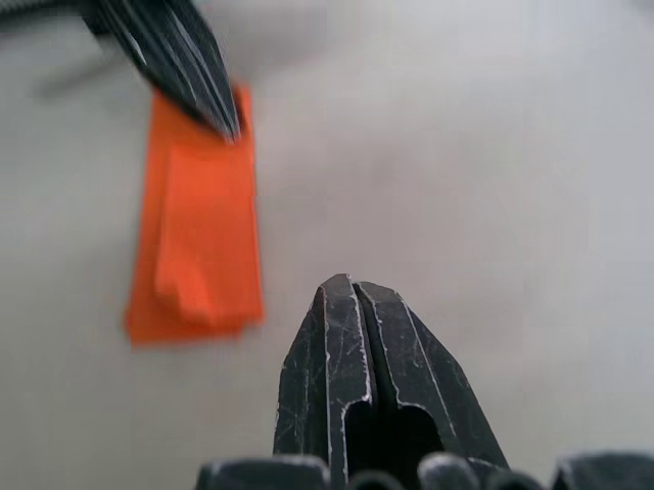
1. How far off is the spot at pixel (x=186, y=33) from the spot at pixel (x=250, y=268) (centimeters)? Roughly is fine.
Straight line: 10 cm.
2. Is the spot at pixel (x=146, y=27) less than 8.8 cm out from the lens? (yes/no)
no
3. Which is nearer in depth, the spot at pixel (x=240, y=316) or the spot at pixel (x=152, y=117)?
The spot at pixel (x=240, y=316), by the look of it.
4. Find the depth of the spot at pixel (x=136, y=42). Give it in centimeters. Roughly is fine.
15 cm or so.
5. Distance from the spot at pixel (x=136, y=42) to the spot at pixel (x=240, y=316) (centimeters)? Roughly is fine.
That's roughly 11 cm.
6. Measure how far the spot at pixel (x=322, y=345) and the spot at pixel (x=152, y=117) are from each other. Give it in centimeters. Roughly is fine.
Close to 14 cm.
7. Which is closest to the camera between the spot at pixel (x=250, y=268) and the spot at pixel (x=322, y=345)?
The spot at pixel (x=322, y=345) is nearer.
